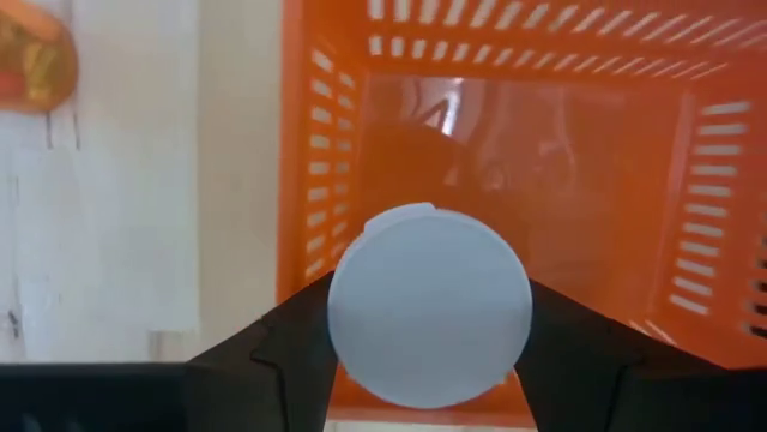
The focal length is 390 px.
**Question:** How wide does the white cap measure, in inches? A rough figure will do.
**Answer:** 2

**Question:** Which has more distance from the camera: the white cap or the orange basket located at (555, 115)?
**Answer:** orange basket

